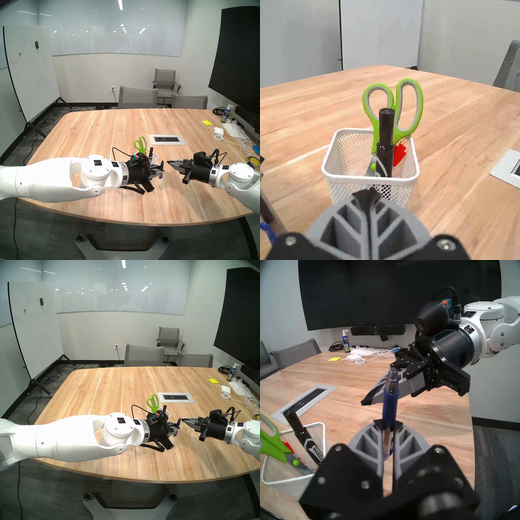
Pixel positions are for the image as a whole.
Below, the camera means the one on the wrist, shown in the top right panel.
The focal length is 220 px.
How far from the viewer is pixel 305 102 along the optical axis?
2.150ft

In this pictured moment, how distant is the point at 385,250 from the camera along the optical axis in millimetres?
79

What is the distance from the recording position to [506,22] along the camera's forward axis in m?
2.252

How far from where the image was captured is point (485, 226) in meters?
0.295

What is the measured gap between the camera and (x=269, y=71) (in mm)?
1851

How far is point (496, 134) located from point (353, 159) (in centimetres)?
38.6

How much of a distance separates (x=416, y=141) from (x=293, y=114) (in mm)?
336

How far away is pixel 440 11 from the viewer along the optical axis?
2679mm

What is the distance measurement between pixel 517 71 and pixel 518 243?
97.5 centimetres

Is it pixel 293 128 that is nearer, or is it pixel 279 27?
pixel 293 128

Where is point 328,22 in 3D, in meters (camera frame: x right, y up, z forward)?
(-0.597, 1.073, 2.102)

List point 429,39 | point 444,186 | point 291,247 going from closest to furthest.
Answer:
point 291,247 < point 444,186 < point 429,39

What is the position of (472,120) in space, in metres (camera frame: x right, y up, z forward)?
(0.219, 0.026, 0.593)

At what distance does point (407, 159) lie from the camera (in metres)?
0.265

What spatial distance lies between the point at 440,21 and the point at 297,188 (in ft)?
9.485

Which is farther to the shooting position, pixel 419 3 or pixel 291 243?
pixel 419 3

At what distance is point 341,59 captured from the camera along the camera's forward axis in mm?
2177
